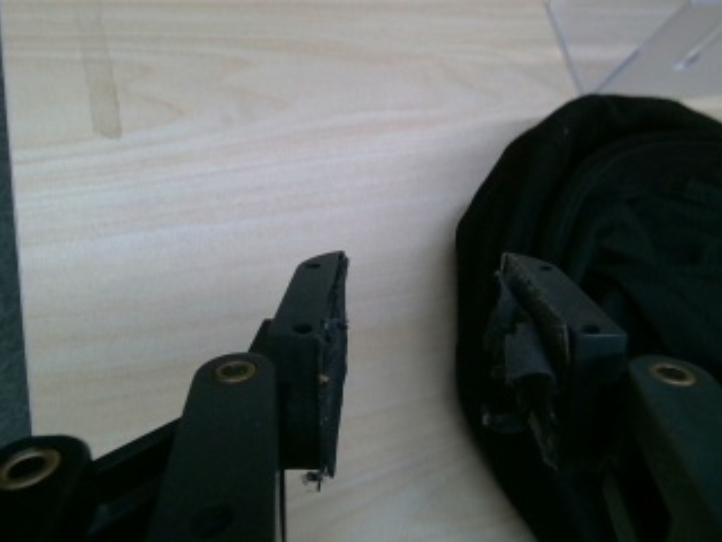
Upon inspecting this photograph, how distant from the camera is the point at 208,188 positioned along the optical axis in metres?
0.196

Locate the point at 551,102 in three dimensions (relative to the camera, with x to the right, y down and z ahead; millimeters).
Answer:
(99, -87, 249)

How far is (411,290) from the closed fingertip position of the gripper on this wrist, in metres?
0.089

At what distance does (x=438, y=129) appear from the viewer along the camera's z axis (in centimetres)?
22.8

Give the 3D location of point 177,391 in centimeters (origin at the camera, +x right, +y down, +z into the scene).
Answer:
(-6.3, 4.2, 17.1)

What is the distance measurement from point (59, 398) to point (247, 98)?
0.134 m

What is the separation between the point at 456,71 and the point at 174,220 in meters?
0.152

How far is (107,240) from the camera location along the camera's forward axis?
0.596 ft

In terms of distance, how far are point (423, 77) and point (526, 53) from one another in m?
0.066

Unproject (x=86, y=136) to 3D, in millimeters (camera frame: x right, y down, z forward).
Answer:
(-105, -51, 192)

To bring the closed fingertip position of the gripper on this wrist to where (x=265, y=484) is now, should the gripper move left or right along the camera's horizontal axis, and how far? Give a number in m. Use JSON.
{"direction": "left", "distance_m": 0.025}

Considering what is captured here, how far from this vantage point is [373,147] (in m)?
0.217

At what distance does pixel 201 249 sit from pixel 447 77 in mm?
144

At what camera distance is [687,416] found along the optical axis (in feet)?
0.197

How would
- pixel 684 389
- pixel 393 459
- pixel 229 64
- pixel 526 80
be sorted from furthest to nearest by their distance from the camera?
1. pixel 526 80
2. pixel 229 64
3. pixel 393 459
4. pixel 684 389

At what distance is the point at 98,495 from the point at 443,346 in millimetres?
150

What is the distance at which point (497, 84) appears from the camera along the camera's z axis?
0.803 ft

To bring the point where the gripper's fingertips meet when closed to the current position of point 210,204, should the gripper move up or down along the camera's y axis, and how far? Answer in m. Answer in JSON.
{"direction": "up", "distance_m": 0.034}

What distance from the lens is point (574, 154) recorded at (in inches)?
7.54

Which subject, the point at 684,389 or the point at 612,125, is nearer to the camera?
the point at 684,389

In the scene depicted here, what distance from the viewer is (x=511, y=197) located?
18.1 centimetres

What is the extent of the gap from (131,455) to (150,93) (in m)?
0.175

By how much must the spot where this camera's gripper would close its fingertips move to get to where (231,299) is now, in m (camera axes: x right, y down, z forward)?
(-0.063, 0.003, 0.072)

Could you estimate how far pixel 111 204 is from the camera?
0.186 metres

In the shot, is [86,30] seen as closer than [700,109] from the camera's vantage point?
Yes

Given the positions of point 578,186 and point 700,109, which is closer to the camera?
point 578,186

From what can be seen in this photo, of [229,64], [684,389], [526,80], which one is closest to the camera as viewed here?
[684,389]
